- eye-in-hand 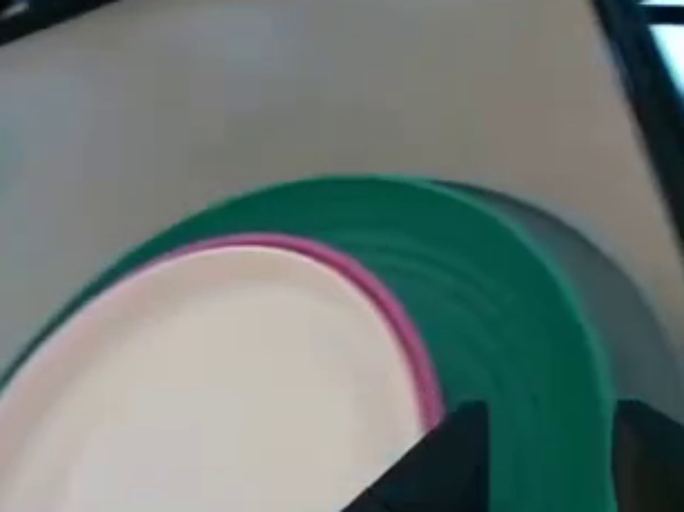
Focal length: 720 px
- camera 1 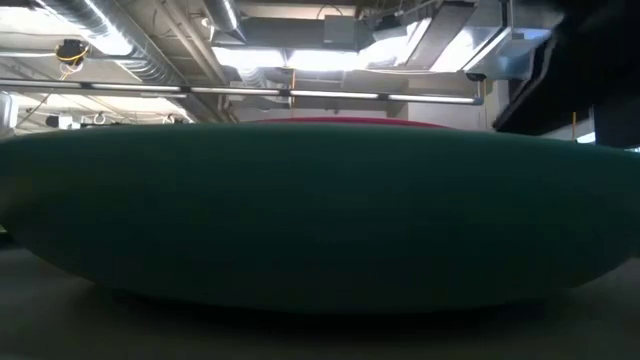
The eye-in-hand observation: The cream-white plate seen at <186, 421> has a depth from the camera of 27.3 cm.
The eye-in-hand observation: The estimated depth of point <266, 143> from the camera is 41.3 cm.
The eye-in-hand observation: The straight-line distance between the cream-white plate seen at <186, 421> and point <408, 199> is 11.7 cm.
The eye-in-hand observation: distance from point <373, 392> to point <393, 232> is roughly 8.4 cm
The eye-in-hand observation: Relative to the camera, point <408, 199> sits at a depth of 28.3 cm.
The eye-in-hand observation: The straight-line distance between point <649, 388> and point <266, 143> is 26.5 cm.
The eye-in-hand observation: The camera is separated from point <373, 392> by 22.6 cm.
